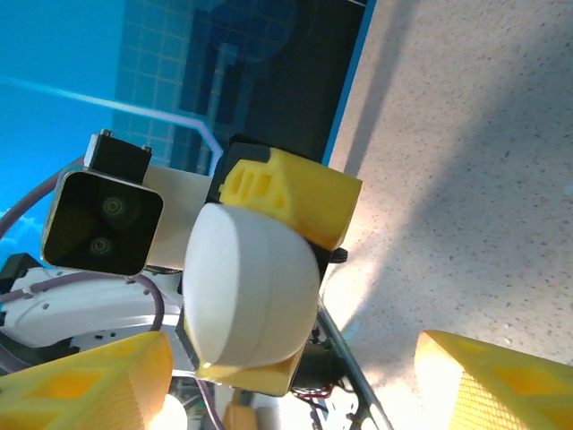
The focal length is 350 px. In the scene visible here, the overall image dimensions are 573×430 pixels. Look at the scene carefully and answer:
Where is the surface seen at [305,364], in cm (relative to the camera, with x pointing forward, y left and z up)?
(48.4, -2.5, -20.1)

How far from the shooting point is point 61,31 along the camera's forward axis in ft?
1.88

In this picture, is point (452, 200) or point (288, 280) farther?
point (452, 200)

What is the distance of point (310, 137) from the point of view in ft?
2.37

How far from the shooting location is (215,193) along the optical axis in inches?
6.26

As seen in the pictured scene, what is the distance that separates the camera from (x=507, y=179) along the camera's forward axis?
0.29 m

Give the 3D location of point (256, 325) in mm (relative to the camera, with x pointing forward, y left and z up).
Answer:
(80, 7, -24)

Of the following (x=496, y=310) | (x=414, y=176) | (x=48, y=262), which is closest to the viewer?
(x=48, y=262)

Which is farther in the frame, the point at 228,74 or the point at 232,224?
the point at 228,74

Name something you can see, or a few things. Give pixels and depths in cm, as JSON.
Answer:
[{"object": "case", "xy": [251, 296], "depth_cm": 7.9}]

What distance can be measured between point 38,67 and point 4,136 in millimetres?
135

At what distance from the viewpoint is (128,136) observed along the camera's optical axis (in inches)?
25.45

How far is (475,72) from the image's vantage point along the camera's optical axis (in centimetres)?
34.7

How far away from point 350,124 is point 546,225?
1.337 feet

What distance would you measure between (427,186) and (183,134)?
467mm

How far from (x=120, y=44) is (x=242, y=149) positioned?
59.7cm

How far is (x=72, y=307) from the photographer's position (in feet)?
1.04

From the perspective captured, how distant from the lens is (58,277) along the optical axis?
12.82 inches
